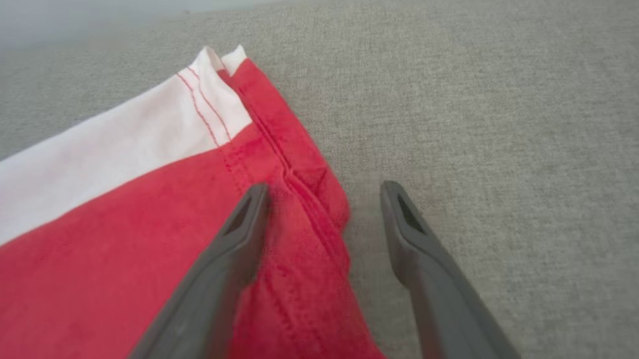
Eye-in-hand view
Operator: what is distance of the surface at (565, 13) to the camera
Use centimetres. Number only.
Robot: 13.7
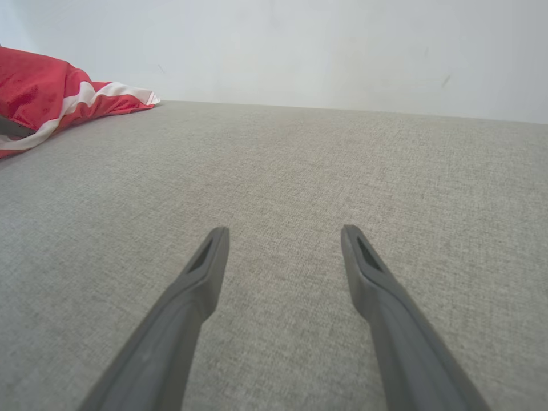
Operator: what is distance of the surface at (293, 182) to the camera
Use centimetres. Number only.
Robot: 18.1
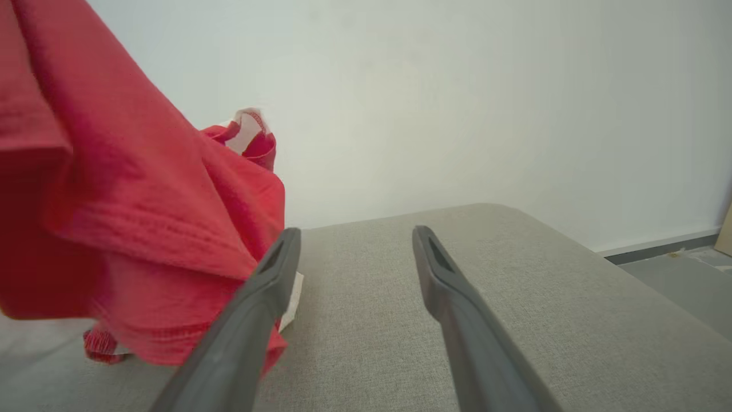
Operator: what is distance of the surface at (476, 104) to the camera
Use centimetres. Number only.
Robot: 63.5
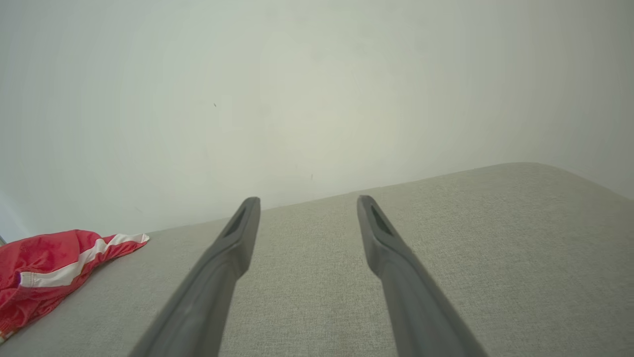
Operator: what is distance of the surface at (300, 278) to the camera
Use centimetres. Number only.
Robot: 31.2
